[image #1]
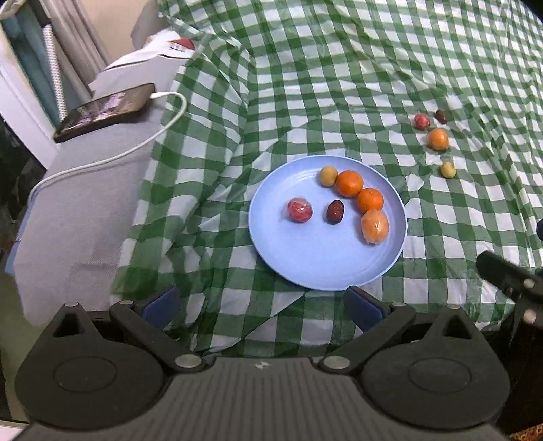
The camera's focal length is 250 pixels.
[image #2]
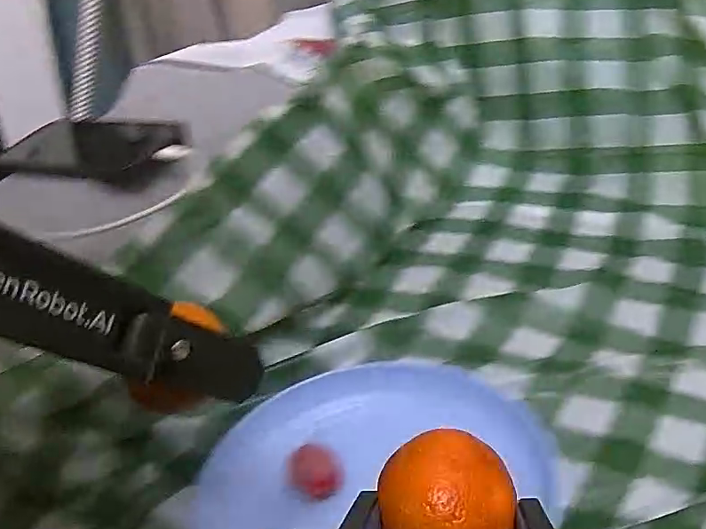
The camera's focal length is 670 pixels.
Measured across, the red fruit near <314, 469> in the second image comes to 3.3 cm.
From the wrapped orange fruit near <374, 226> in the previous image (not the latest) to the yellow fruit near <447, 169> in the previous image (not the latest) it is 18.8 cm.
